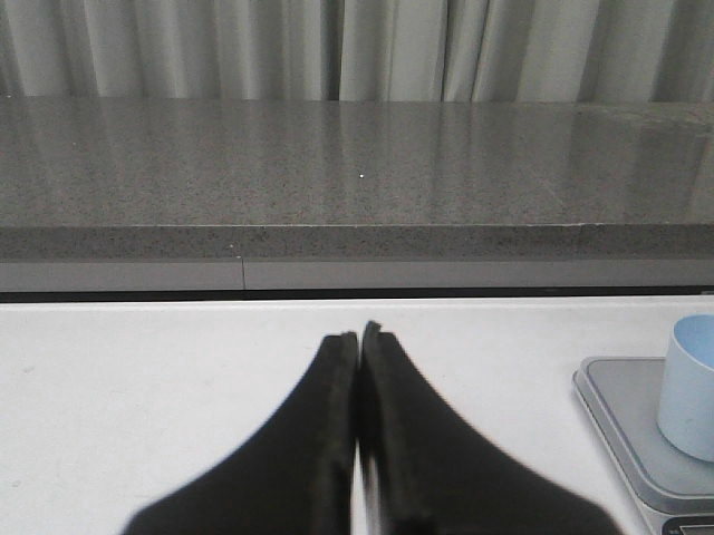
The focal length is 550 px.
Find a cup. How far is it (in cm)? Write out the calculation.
Location: (685, 418)
Edges: (686, 317), (686, 451)
Size in the image = 451 - 317 = 134 px
Actual size ≈ 9.4 cm
Distance from the camera = focal length × actual size / size in the image = 550 × 9.4 / 134 = 38.6 cm
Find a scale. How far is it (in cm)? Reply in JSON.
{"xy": [671, 484], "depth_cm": 36.7}
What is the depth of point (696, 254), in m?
0.62
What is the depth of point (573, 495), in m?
0.06
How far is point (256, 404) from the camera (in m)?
0.48
